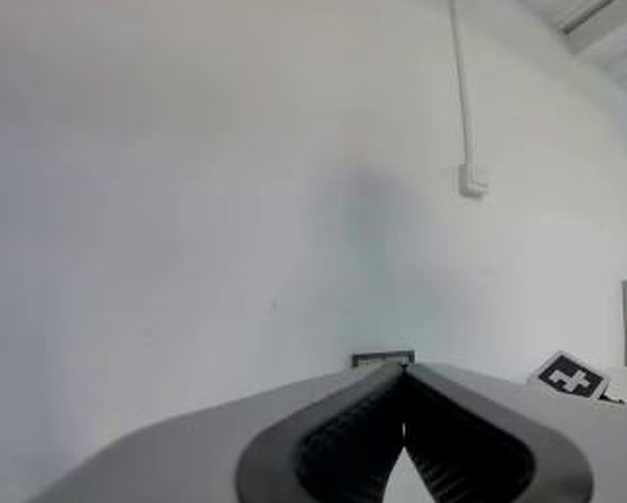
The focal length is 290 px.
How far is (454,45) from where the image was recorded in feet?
2.975

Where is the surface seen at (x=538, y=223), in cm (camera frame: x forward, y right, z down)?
(86.5, 81.8, -9.2)

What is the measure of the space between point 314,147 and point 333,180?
0.330ft

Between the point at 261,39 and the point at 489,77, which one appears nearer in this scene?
the point at 261,39

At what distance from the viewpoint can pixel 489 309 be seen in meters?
0.770

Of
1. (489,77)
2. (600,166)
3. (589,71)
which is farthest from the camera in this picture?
(589,71)

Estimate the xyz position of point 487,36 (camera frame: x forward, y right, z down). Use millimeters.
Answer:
(972, 745, -1005)

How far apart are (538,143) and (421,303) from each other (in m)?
0.899

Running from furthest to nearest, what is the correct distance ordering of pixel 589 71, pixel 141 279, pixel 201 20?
1. pixel 589 71
2. pixel 201 20
3. pixel 141 279

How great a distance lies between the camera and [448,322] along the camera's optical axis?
0.735 meters

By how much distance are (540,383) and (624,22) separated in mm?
2237

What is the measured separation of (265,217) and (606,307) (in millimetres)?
1468

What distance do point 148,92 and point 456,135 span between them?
90.5 centimetres

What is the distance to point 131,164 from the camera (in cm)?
64.8

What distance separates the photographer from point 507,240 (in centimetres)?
82.0

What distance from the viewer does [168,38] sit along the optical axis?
69.9 centimetres

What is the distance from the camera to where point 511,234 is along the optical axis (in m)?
0.827

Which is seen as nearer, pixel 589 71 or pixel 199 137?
pixel 199 137

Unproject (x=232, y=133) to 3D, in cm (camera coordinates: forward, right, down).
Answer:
(70.1, -20.6, -27.9)

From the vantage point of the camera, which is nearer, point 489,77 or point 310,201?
point 310,201

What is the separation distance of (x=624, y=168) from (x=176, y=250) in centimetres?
231.5

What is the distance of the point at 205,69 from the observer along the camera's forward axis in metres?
0.707

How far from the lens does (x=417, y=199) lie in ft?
2.533
